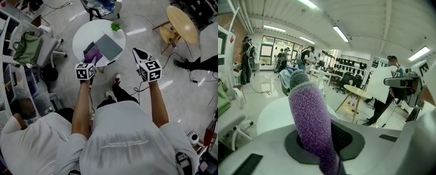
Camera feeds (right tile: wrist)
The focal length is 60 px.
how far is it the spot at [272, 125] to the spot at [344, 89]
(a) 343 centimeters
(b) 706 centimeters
(a) 343 centimeters
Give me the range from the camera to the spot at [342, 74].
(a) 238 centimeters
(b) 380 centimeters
(b) 380 centimeters
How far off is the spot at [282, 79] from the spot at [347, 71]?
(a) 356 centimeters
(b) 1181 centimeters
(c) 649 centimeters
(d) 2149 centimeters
(a) 356 centimeters
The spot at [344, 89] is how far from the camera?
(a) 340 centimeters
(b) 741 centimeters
(a) 340 centimeters
